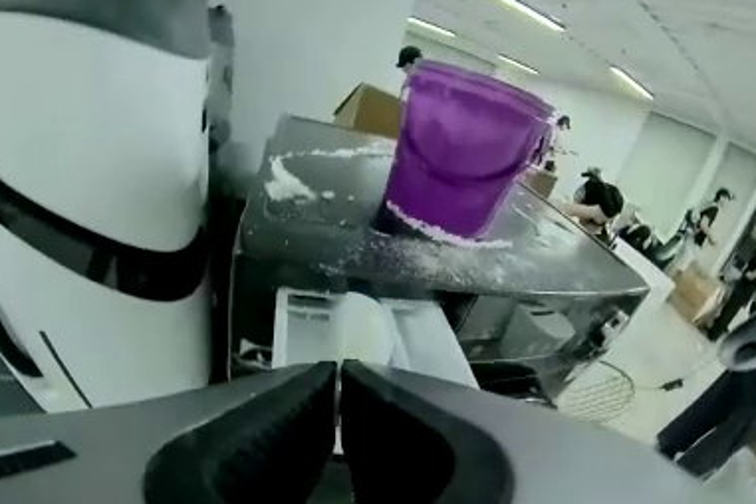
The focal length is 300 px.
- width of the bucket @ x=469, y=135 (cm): 12.9
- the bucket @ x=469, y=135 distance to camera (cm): 26.0
